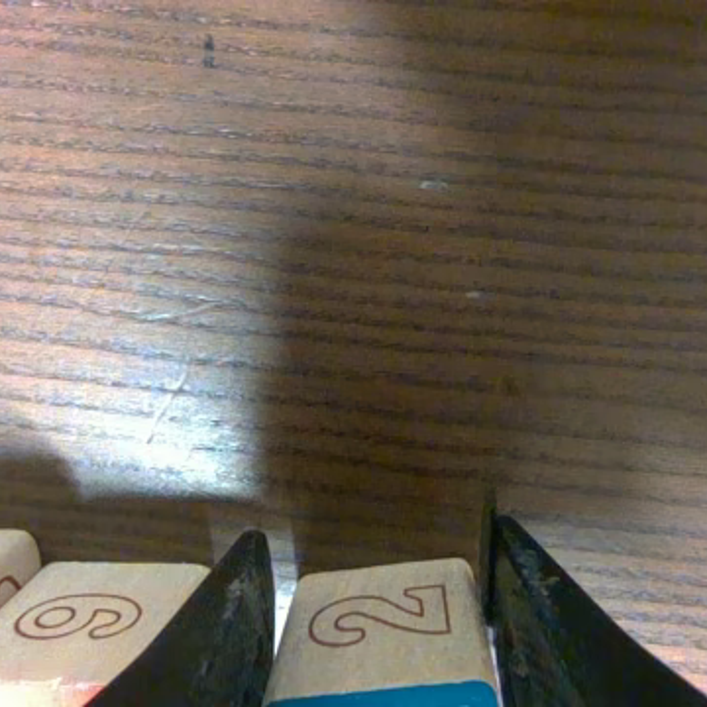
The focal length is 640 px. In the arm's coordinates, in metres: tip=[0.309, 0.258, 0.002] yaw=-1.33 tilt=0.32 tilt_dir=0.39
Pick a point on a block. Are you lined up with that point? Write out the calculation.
Block: pixel (385, 641)
Where the gripper would land: (363, 584)
Gap right in the picture ≈ 0.004 m
Gap up in the picture ≈ -0.002 m
Picture right, in the arm's axes = (cos(yaw), sin(yaw)) = (cos(-1.33), sin(-1.33)) = (0.238, -0.971)
Picture up, in the arm's axes = (-sin(yaw), cos(yaw)) = (0.971, 0.238)
Move = gap right × picture right + gap up × picture up = 0.004 × (0.238, -0.971) + (-0.002) × (0.971, 0.238) = (-0.001, -0.004) m
Target = tip + move = (0.309, 0.258) + (-0.001, -0.004) = (0.308, 0.254) m
Distance to move = √((-0.001)² + (-0.004)²) = 0.004 m
Lined up (within 0.02 m)? 0.004 < 0.02, so yes
